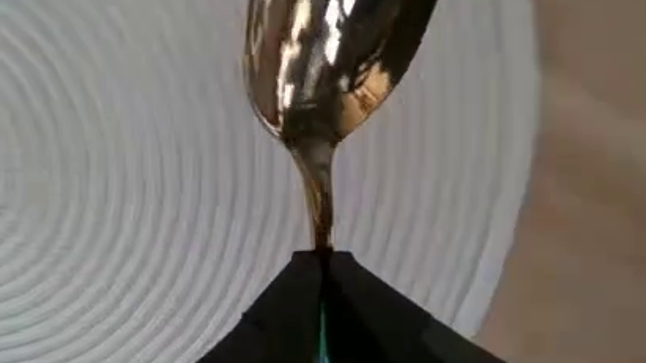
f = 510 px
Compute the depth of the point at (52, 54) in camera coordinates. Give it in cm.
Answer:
approx. 13.6 centimeters
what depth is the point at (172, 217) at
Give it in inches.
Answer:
approx. 5.9 inches
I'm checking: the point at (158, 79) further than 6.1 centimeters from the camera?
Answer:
yes
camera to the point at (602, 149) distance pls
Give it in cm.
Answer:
approx. 15.3 centimeters
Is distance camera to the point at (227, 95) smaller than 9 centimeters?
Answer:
no
